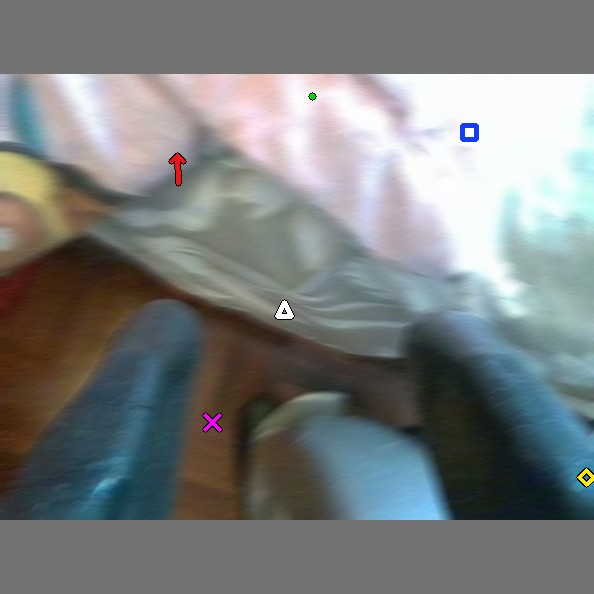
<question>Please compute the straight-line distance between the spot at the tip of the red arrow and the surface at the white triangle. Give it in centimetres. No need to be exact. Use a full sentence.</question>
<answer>In the real scene, the spot at the tip of the red arrow and the surface at the white triangle are separated by 16 cm, point to point.</answer>
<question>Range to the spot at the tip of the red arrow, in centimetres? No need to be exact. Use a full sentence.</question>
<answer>From the look of it, the spot at the tip of the red arrow is 19 cm from the camera.</answer>
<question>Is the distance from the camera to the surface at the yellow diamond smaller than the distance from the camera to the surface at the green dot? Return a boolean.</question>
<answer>true</answer>
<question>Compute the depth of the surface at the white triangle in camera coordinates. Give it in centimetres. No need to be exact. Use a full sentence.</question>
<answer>Seen from the camera, the surface at the white triangle lies at a depth of 33 cm.</answer>
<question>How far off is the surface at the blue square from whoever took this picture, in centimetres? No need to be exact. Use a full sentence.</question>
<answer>The range from the camera to the surface at the blue square is 19 cm.</answer>
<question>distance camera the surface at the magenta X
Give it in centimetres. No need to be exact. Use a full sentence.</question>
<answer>The camera's distance to the surface at the magenta X comes out to 61 cm.</answer>
